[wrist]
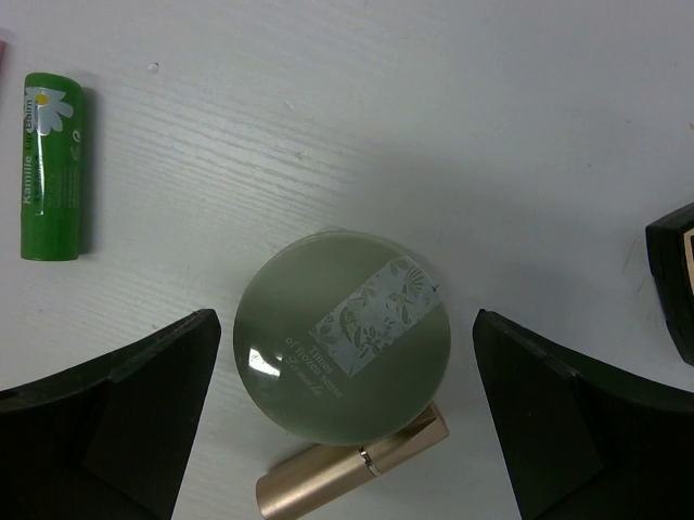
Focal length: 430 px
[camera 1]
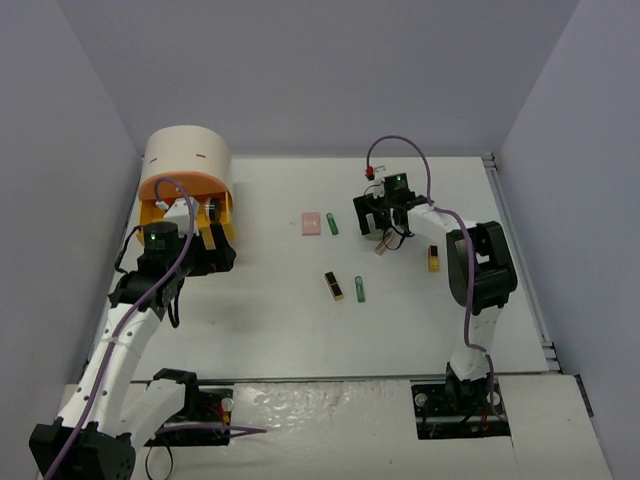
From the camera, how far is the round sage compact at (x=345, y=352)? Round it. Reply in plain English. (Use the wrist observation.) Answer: The round sage compact at (x=345, y=352) is at a depth of 15 cm.
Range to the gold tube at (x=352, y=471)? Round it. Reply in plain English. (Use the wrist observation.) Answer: The gold tube at (x=352, y=471) appears at a camera distance of 16 cm.
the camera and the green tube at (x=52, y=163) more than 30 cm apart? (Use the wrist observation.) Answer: No.
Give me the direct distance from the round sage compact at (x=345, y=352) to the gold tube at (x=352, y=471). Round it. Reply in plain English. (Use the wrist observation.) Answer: distance from the round sage compact at (x=345, y=352) to the gold tube at (x=352, y=471) is roughly 5 cm
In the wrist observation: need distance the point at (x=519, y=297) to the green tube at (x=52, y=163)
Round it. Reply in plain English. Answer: Taking depth into account, the point at (x=519, y=297) and the green tube at (x=52, y=163) are 18 cm apart.
